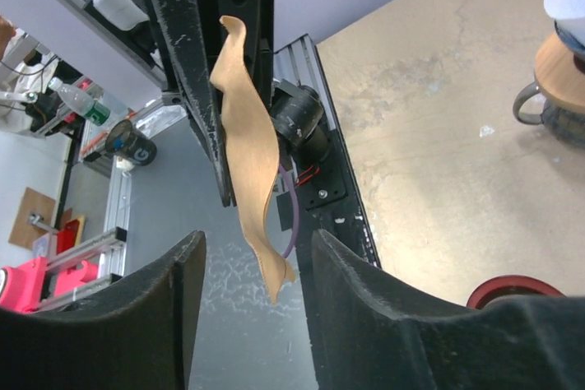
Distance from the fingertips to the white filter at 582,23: 12.6 inches.
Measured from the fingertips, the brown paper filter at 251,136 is 1.7 inches away.
